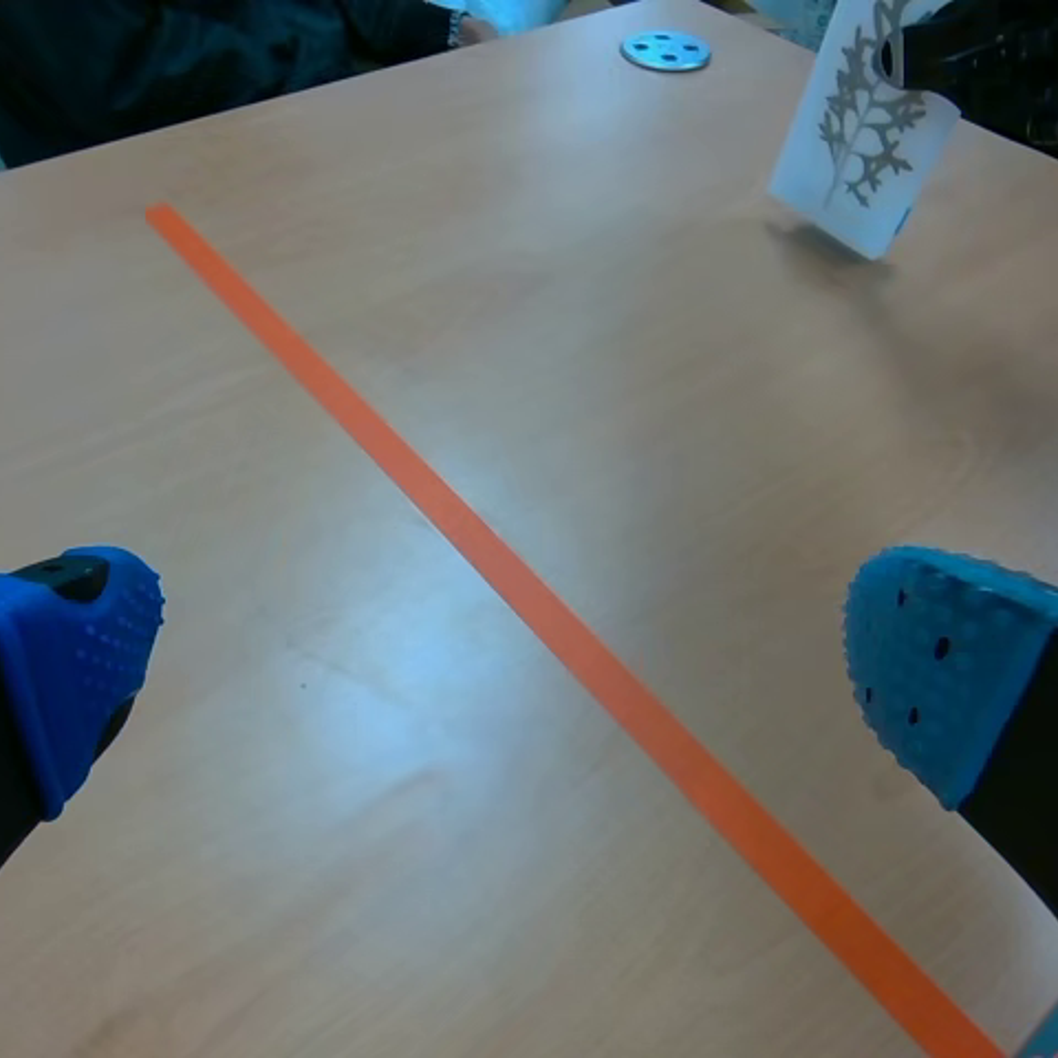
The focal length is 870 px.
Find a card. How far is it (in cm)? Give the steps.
Position in the image: (858, 122)
Opposite edges: (804, 91), (944, 144)
Span in the image = sqrt((944 - 804)^2 + (144 - 91)^2) = 150 px
Physical span ≈ 8.7 cm
Depth = focal length * physical span / span in the image = 870 * 8.7 / 150 = 50.5 cm
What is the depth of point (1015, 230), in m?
0.55
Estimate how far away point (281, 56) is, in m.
0.82
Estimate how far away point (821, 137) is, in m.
0.51
